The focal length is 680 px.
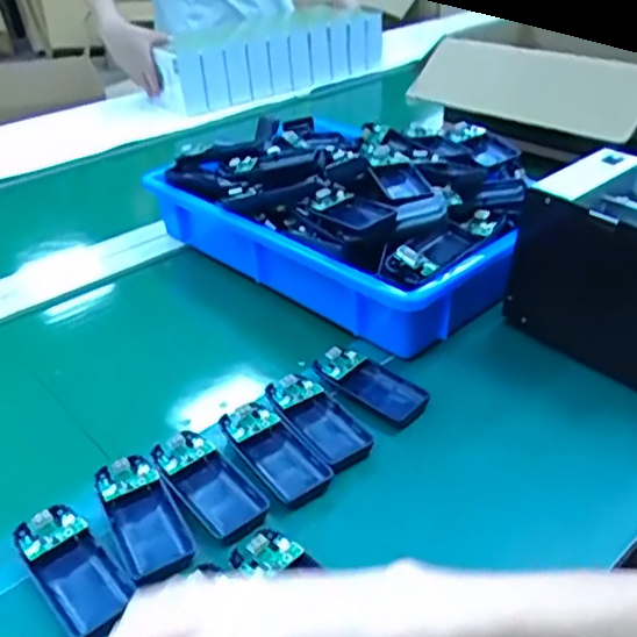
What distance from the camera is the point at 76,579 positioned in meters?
0.436

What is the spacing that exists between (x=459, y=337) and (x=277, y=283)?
19.9cm

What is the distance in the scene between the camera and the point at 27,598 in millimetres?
421

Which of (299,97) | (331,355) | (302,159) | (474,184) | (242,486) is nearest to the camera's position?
(242,486)

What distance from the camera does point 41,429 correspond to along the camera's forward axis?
2.011 ft

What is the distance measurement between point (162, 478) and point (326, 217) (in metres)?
0.290

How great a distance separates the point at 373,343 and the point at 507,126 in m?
0.479

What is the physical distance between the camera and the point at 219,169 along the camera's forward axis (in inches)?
31.51

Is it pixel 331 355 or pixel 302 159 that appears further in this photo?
pixel 302 159

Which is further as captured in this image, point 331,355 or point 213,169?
point 213,169

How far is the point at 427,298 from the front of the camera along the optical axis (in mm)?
584

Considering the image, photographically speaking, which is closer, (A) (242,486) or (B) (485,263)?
(A) (242,486)

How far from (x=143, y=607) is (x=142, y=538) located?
0.524 ft

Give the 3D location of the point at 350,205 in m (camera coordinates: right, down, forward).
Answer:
(0.032, -0.113, 0.675)

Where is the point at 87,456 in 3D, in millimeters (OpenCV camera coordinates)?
(-200, 120, 588)

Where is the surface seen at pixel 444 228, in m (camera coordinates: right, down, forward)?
(0.118, -0.085, 0.636)

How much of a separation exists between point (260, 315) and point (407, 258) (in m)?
0.207

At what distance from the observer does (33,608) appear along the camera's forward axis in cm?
41.6

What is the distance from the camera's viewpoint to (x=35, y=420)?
61.7 centimetres

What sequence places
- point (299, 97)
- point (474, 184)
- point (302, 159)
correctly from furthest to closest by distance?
1. point (299, 97)
2. point (302, 159)
3. point (474, 184)

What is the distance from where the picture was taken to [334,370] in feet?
1.927

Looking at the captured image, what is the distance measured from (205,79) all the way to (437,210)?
0.785 metres

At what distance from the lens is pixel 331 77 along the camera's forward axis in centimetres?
140.2
